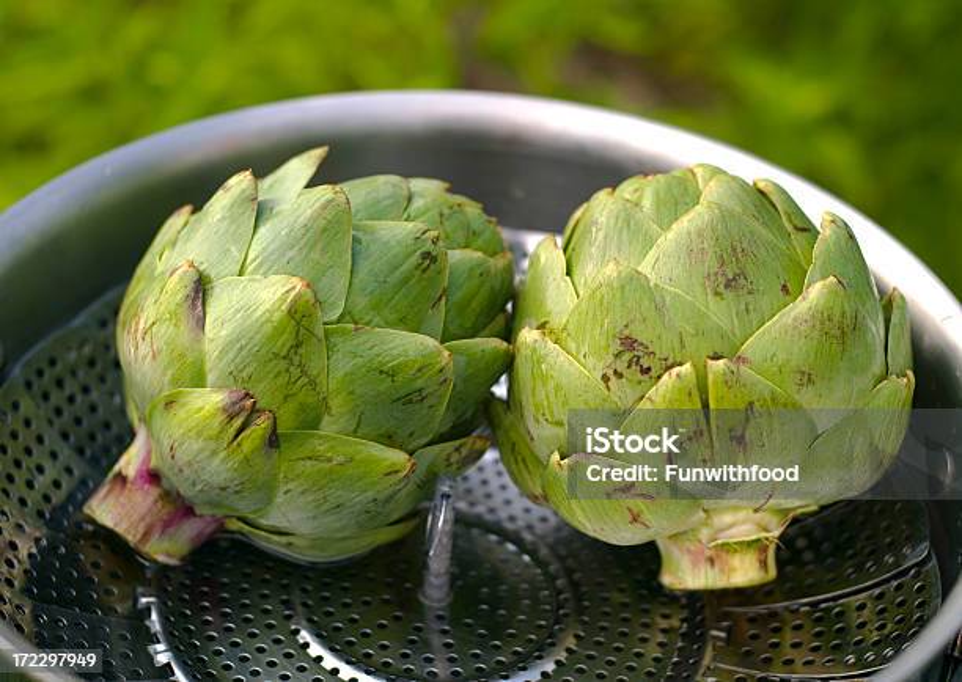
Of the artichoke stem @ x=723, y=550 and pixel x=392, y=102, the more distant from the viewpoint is pixel x=392, y=102.
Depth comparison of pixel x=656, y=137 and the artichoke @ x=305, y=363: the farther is pixel x=656, y=137.
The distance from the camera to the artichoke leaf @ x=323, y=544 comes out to 517 mm.
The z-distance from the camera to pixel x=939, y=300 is 547 mm.
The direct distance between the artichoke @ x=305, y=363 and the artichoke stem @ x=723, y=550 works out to 111 mm.
